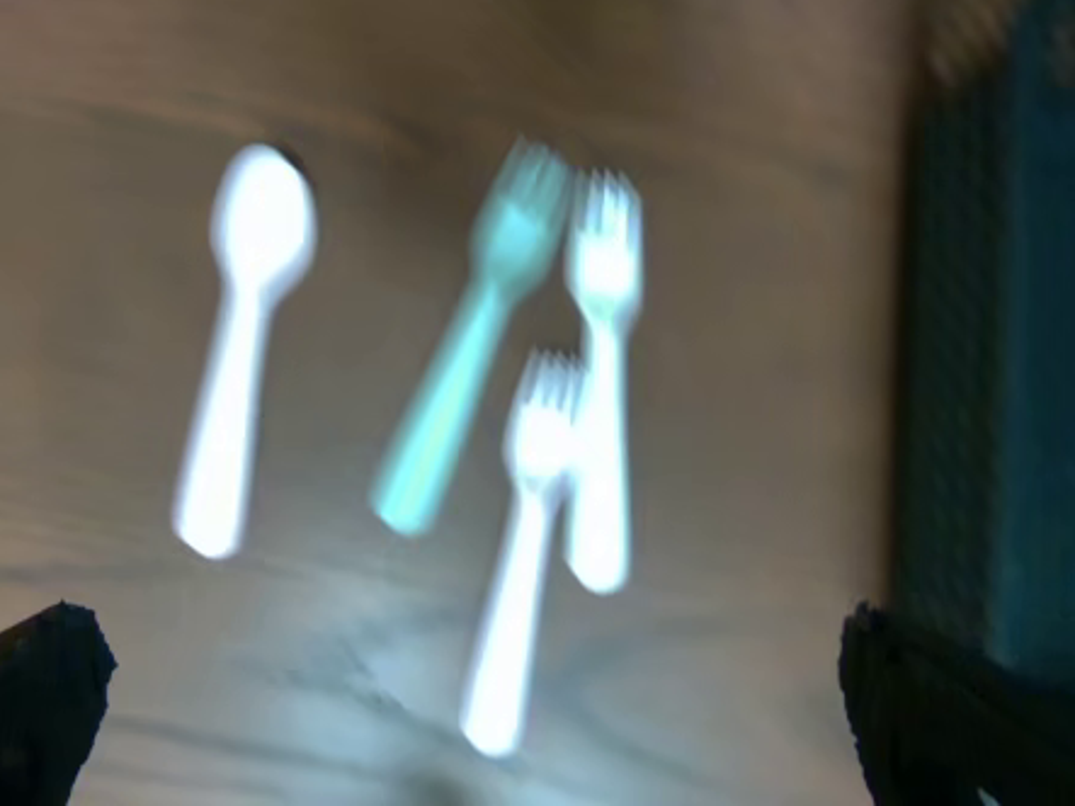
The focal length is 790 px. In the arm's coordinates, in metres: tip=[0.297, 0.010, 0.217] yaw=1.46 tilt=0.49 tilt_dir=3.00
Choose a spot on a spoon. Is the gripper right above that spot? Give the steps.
Spoon: pixel (243, 345)
Going straight down, the gripper lands at: (451, 471)
Gap right in the image ≈ -0.085 m
Gap up in the image ≈ 0.050 m
Image right, in the arm's axes = (cos(yaw), sin(yaw)) = (cos(1.46), sin(1.46)) = (0.111, 0.994)
Image up, in the arm's axes = (-sin(yaw), cos(yaw)) = (-0.994, 0.111)
Move = gap right × image right + gap up × image up = -0.085 × (0.111, 0.994) + 0.050 × (-0.994, 0.111) = (-0.059, -0.079) m
New position = tip + move = (0.297, 0.010) + (-0.059, -0.079) = (0.238, -0.069) m
Length of the move = √((-0.059)² + (-0.079)²) = 0.099 m
Lined up (within 0.02 m)? 0.099 ≥ 0.02, so no
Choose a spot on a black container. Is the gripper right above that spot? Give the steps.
Black container: pixel (1066, 345)
Going straight down, the gripper lands at: (451, 471)
Gap right in the image ≈ 0.250 m
Gap up in the image ≈ 0.055 m
Image right, in the arm's axes = (cos(yaw), sin(yaw)) = (cos(1.46), sin(1.46)) = (0.111, 0.994)
Image up, in the arm's axes = (-sin(yaw), cos(yaw)) = (-0.994, 0.111)
Move = gap right × image right + gap up × image up = 0.250 × (0.111, 0.994) + 0.055 × (-0.994, 0.111) = (-0.027, 0.255) m
New position = tip + move = (0.297, 0.010) + (-0.027, 0.255) = (0.270, 0.265) m
Length of the move = √((-0.027)² + 0.255²) = 0.256 m
Lined up (within 0.02 m)? 0.256 ≥ 0.02, so no
